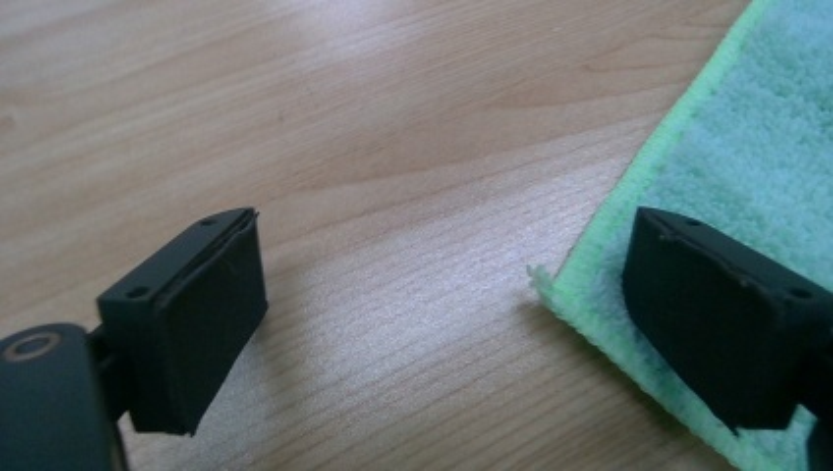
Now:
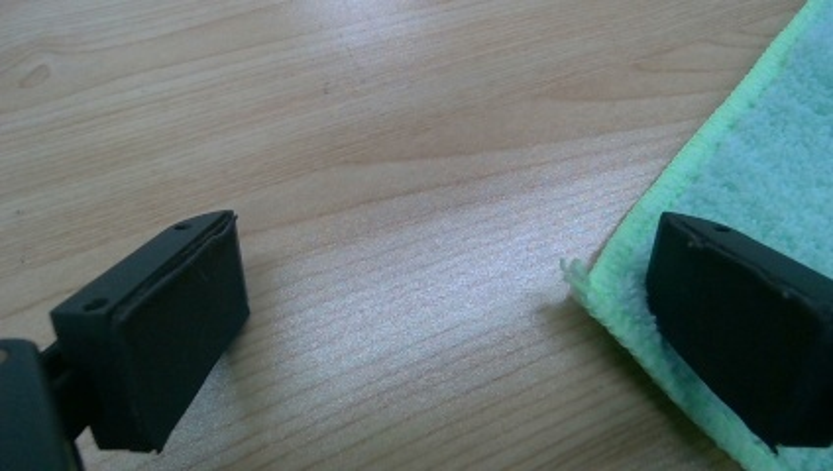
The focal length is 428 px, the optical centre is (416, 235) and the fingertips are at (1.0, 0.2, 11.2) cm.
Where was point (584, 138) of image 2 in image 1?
[535, 144]
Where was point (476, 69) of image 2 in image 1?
[428, 84]
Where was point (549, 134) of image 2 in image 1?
[500, 143]
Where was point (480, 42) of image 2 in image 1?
[430, 56]
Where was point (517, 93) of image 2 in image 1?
[468, 104]
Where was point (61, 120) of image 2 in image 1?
[27, 170]
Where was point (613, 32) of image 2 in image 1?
[562, 35]
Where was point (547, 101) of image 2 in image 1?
[497, 110]
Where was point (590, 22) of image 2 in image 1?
[538, 27]
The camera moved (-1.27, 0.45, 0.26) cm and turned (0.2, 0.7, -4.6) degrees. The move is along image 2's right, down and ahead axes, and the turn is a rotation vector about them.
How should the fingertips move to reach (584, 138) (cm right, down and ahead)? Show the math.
Same point in image 1: (535, 144)
Lens distortion: small
Corrected for the turn = (535, 144) rotated by (-0.2, -0.7, 4.6) degrees = (536, 155)
Shift in x = 536 - 584 = -48 px
Pixels from centre = 536 - 416 = 120 px
Depth = (focal length * move right - pixels from centre * move ahead) / shift = (428 * (-1.27) - 120 * 0.26) / (-48) = (-543.56 - 31.2) / (-48) = -574.76 / (-48) = 12.0 cm
Right of the camera = (x - centre x) * depth / focal length = (584 - 416) * 12.0 / 428 = 4.7 cm
Down from the camera = (y - centre y) * depth / focal length = (138 - 235) * 12.0 / 428 = -2.7 cm
Offset = (right, down, depth) - fingertips = (4.7, -2.7, 12.0) - (1.0, 0.2, 11.2) = (3.7, -2.9, 0.8) cm
Would closing now pinch that exact spot? no
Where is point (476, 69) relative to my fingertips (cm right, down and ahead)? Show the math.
Same point in image 1: (428, 84)
Lens distortion: small
Corrected for the turn = (428, 84) rotated by (-0.2, -0.7, 4.6) degrees = (435, 87)
Shift in x = 435 - 476 = -41 px
Pixels from centre = 435 - 416 = 19 px
Depth = (focal length * move right - pixels from centre * move ahead) / shift = (428 * (-1.27) - 19 * 0.26) / (-41) = (-543.56 - 4.94) / (-41) = -548.5 / (-41) = 13.4 cm
Right of the camera = (x - centre x) * depth / focal length = (476 - 416) * 13.4 / 428 = 1.9 cm
Down from the camera = (y - centre y) * depth / focal length = (69 - 235) * 13.4 / 428 = -5.2 cm
Offset = (right, down, depth) - fingertips = (1.9, -5.2, 13.4) - (1.0, 0.2, 11.2) = (0.9, -5.4, 2.2) cm
Would closing now pinch that exact spot? no
